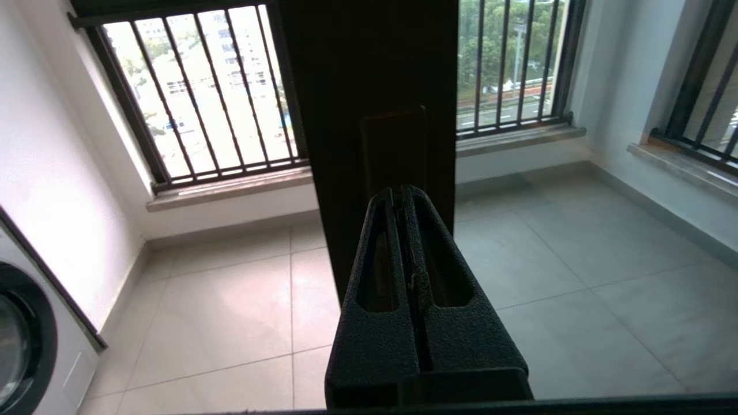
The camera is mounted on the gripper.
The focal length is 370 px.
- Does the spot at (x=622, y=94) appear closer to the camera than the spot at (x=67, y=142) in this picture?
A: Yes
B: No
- B
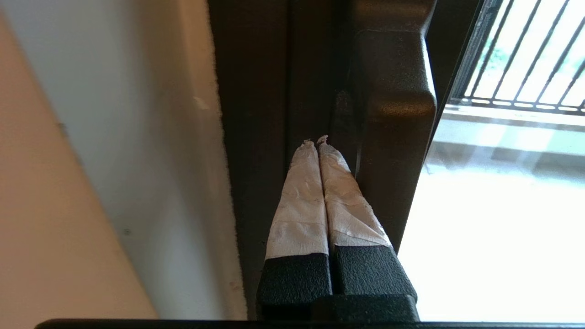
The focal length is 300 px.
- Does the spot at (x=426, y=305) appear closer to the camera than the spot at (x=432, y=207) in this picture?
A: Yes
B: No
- A
